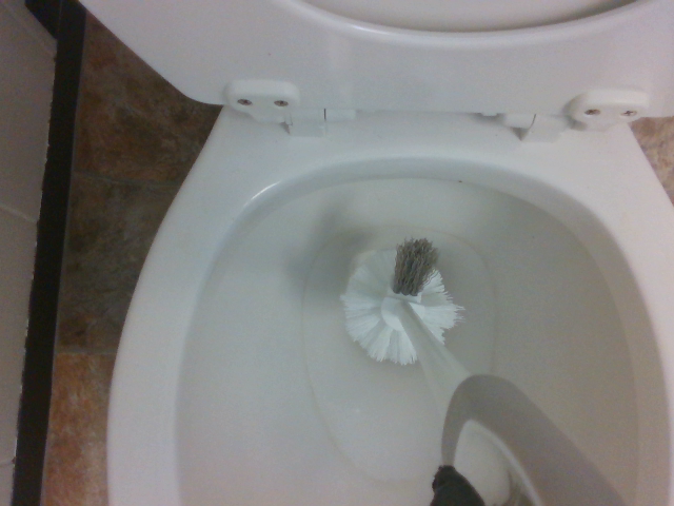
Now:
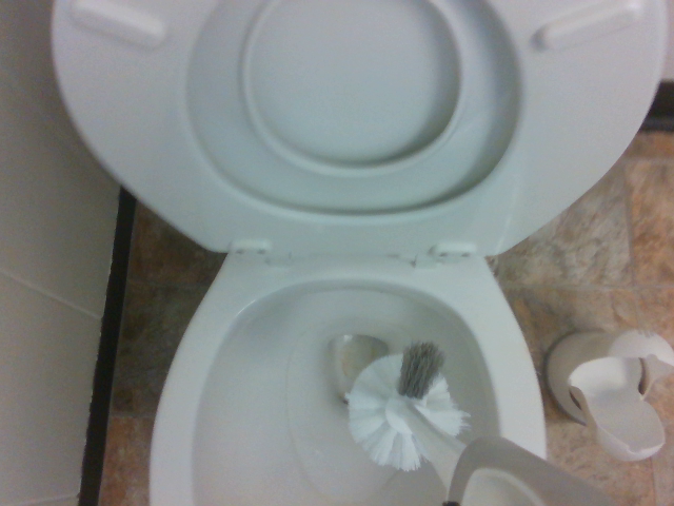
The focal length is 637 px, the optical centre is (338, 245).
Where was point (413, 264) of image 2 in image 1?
[524, 133]
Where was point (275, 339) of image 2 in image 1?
[286, 253]
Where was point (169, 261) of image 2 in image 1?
[128, 151]
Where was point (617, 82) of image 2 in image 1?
out of view
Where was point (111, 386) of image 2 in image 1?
[55, 313]
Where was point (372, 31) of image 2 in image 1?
out of view
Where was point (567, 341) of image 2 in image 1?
hidden
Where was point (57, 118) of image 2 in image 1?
out of view
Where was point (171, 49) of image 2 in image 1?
out of view
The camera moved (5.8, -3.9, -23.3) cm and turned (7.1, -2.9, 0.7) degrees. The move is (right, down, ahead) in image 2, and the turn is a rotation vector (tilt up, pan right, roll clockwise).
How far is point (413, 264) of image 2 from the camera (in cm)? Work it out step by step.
In image 1: (524, 133)
Lens distortion: small
Without the rotation = (524, 133) rotated by (-7.1, 2.9, -0.7) degrees = (556, 209)
Shift in x = 556 - 413 = 143 px
Pixels from centre = 556 - 338 = 218 px
Depth = (focal length * move right - pixels from centre * move ahead) / shift = (637 * 5.8 - 218 * (-23.3)) / 143 = (3694.6 - (-5079.4)) / 143 = 8774 / 143 = 61.4 cm
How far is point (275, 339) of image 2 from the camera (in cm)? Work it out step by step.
In image 1: (286, 253)
Lens distortion: small
Without the rotation = (286, 253) rotated by (-7.1, 2.9, -0.7) degrees = (319, 333)
Shift in x = 319 - 275 = 44 px
Pixels from centre = 319 - 338 = -19 px
Depth = (focal length * move right - pixels from centre * move ahead) / shift = (637 * 5.8 - (-19) * (-23.3)) / 44 = (3694.6 - 442.7) / 44 = 3251.9 / 44 = 73.9 cm
